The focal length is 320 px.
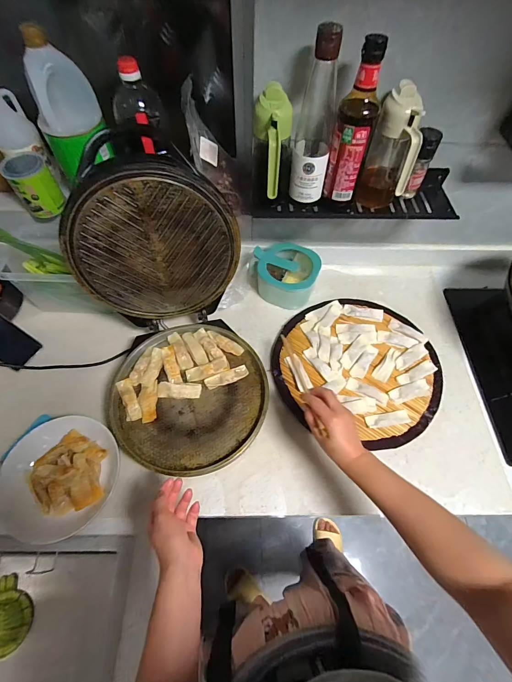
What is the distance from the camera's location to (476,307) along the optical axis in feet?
2.525

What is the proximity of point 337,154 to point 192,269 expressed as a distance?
0.318 m

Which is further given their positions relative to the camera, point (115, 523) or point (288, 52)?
point (115, 523)

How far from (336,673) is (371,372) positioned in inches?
18.53

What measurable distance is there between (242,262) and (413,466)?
591mm

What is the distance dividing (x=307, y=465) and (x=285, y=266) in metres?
0.435

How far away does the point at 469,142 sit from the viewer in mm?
612

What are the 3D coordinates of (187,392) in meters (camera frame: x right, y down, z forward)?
(-0.132, 0.100, 0.622)

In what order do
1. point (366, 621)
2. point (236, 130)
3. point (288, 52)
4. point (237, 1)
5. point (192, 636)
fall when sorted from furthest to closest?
point (236, 130) → point (237, 1) → point (288, 52) → point (366, 621) → point (192, 636)

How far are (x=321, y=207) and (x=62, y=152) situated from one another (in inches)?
20.34

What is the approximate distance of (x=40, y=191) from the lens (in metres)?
0.665

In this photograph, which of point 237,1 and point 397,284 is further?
point 397,284

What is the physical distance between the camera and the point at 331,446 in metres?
0.486

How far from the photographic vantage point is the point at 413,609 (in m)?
1.038

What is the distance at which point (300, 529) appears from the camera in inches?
49.07

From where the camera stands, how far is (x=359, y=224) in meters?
0.800

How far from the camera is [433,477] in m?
0.600

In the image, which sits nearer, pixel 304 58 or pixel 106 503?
pixel 304 58

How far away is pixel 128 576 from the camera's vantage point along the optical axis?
534mm

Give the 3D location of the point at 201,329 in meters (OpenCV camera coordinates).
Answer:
(-0.115, -0.024, 0.684)

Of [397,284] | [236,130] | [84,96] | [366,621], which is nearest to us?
[366,621]

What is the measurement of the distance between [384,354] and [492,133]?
0.450 meters

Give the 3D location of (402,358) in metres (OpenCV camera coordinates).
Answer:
(0.317, 0.038, 0.700)
